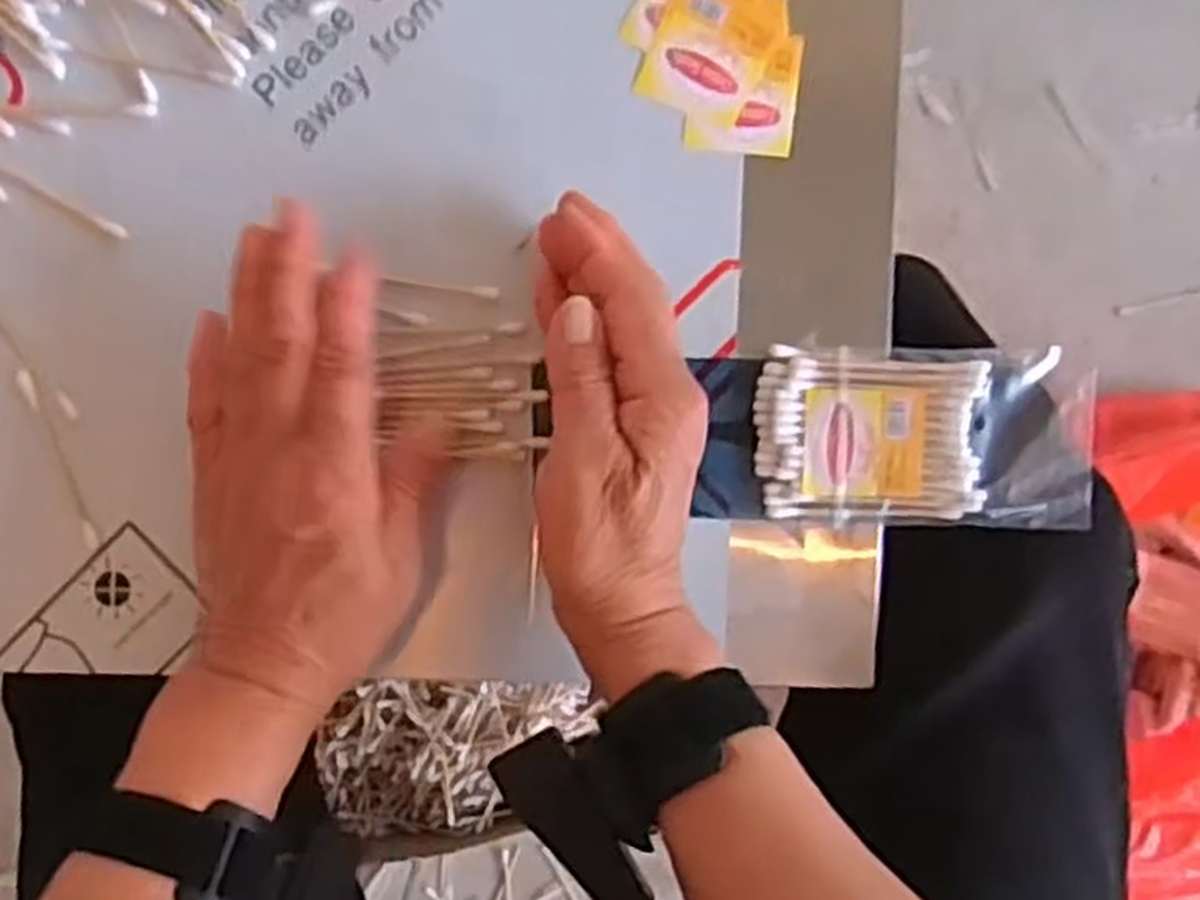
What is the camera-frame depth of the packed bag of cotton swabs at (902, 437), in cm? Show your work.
Edge pixels: (755, 437), (1089, 439)
Actual size parallel to the image plane ≈ 12.4 cm
Size in pixels = sqrt((1089 - 755)^2 + (439 - 437)^2) = 334 px
Focal length ≈ 1100 px
Depth = focal length * actual size / size in pixels = 1100 * 12.4 / 334 = 40.8 cm
